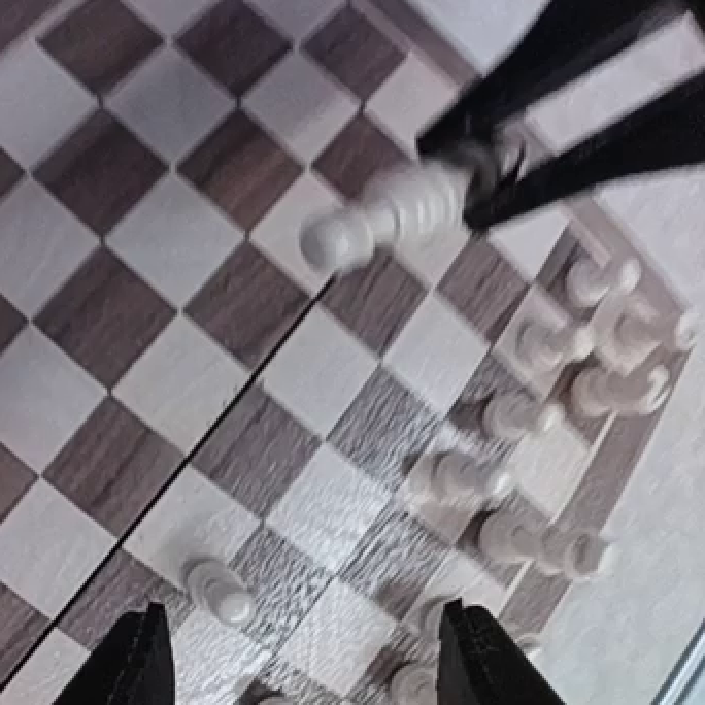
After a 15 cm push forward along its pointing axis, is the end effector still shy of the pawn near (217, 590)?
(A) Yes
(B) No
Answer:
(B) No
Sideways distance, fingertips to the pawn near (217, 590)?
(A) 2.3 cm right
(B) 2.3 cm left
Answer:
(B) 2.3 cm left
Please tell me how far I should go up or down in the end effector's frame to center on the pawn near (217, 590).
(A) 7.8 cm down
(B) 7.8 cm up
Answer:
(A) 7.8 cm down
